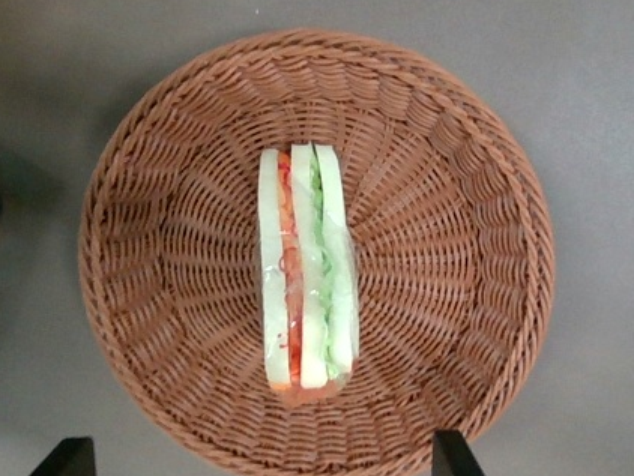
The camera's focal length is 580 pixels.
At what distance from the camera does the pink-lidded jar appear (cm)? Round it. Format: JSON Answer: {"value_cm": null}
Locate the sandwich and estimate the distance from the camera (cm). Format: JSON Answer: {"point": [304, 275], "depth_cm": 32}
